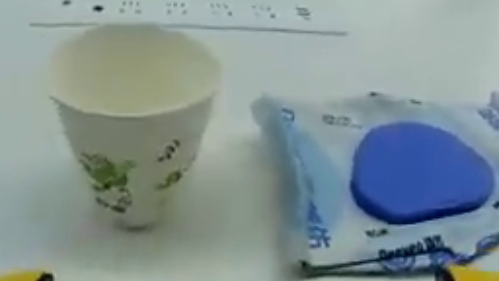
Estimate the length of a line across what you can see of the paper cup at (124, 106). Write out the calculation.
Actual span ≈ 8.5 cm
Opposite edges: (96, 202), (149, 26)
Span in pixels = sqrt((149 - 96)^2 + (202 - 26)^2) = 184 px
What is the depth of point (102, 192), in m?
0.172
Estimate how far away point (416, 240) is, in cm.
19.8
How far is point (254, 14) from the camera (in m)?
0.385
